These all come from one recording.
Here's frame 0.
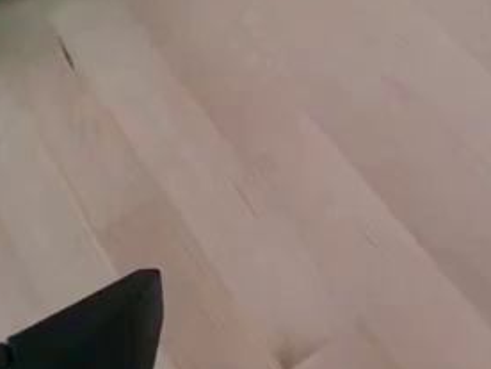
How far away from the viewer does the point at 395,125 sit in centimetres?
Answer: Roughly 31.9 centimetres from the viewpoint.
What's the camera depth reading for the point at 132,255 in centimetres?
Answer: Roughly 33.7 centimetres.
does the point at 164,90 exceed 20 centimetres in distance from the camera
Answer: Yes
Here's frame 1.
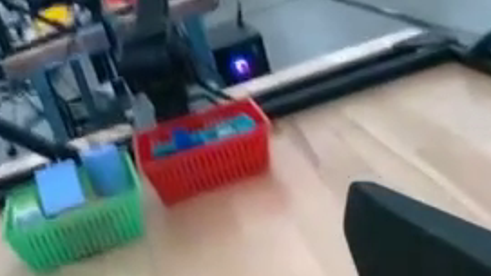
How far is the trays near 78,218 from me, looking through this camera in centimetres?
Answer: 58.0 centimetres, roughly.
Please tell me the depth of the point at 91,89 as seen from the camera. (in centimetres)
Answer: It's 246.7 centimetres away.
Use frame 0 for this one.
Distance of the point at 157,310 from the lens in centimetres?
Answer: 10.8 centimetres, roughly.
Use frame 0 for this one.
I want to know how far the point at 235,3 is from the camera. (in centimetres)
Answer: The depth is 37.7 centimetres.
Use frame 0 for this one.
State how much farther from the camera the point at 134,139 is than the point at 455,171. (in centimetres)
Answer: The point at 134,139 sits 6.2 centimetres further back.
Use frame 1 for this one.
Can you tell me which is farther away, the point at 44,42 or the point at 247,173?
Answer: Looks like the point at 44,42.
